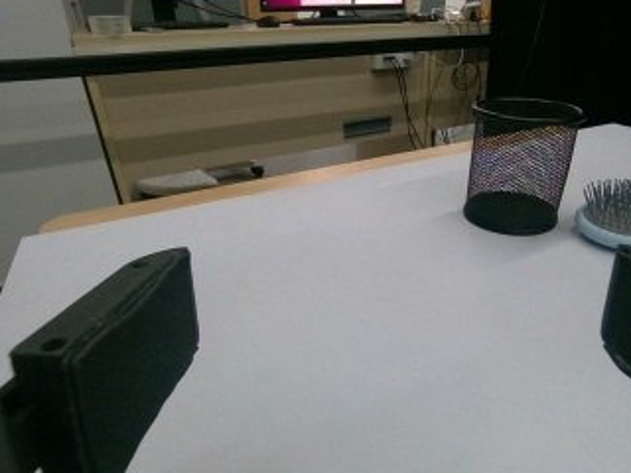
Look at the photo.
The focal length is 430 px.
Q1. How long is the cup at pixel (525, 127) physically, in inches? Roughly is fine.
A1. About 5 in.

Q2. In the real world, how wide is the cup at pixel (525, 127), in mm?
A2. About 75 mm.

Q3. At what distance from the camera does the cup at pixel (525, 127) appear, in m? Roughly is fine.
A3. About 0.32 m.

